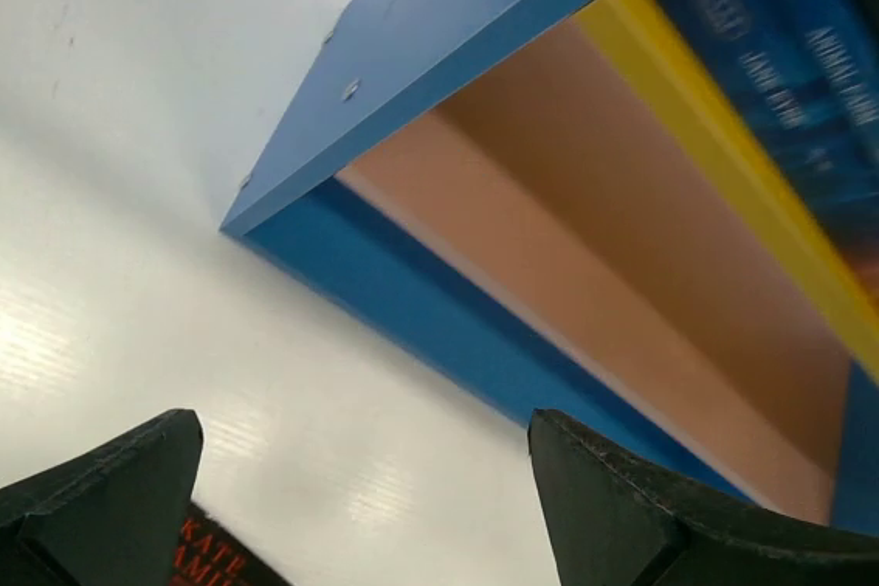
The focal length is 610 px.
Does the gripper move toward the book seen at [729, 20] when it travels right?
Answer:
yes
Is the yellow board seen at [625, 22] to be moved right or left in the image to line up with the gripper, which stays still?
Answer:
left
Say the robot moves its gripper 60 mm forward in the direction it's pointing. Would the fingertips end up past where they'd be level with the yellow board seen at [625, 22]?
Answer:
no
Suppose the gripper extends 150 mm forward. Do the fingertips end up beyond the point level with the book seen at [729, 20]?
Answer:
yes
